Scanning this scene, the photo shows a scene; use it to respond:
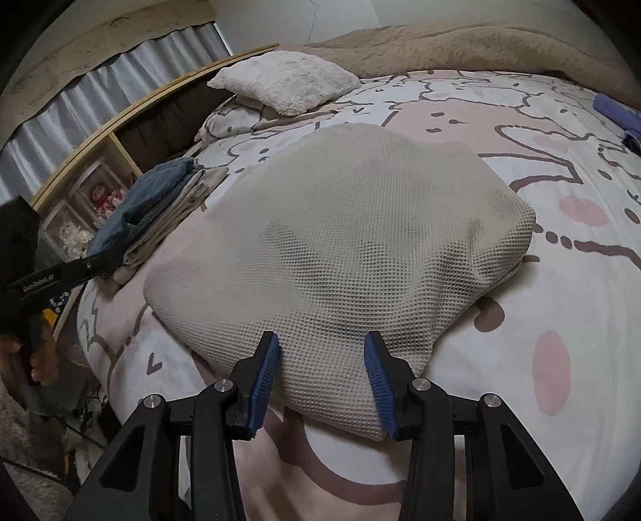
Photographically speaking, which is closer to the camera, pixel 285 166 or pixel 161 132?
pixel 285 166

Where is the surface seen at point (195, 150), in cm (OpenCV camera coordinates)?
(-45.2, -44.2, 71.3)

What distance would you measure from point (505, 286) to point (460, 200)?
0.064 m

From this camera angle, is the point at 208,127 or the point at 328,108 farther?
the point at 208,127

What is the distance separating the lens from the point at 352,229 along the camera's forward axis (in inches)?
5.83

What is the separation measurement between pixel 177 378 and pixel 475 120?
0.507 m

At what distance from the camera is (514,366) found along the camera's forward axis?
0.094 meters

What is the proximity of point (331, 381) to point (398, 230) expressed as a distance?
91 millimetres

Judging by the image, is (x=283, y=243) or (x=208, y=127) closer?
(x=283, y=243)

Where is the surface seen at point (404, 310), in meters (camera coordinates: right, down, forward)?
(0.038, 0.017, 0.112)

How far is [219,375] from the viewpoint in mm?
156

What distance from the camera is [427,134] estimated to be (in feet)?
0.943

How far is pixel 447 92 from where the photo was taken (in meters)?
0.405

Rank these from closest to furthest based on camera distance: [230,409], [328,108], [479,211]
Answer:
[230,409]
[479,211]
[328,108]

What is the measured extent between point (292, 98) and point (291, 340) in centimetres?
65.8

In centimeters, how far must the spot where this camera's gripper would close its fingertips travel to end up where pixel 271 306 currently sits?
3.7

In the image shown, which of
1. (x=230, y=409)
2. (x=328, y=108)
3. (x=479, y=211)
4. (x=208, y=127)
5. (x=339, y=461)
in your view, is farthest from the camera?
(x=208, y=127)

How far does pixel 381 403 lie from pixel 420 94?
2.059 ft

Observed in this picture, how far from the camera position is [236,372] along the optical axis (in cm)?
8.3

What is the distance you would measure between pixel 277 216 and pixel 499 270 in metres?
0.153

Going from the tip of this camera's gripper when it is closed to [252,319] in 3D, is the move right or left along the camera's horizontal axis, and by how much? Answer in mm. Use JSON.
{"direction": "left", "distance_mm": 42}

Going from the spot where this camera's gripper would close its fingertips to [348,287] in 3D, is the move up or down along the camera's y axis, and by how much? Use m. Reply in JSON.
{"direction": "up", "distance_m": 0.030}

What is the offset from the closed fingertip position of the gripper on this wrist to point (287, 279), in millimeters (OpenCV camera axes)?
(-22, -34, 17)

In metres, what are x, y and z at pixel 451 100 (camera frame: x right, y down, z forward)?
(0.265, -0.360, 0.364)

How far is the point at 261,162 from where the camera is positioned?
44.7 cm

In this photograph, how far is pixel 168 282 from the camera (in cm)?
19.8

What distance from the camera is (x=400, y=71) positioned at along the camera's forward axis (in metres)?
0.631
